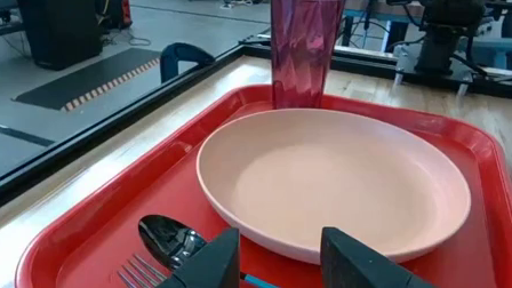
the plate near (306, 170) or the fork closer to end-of-arm tool:
The fork
the tray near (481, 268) or the cup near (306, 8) closer to end-of-arm tool:
The tray
the blue-handled spoon L/R of the jaws:
Left
TCP to the blue-handled spoon along tool axis:
5.9 inches
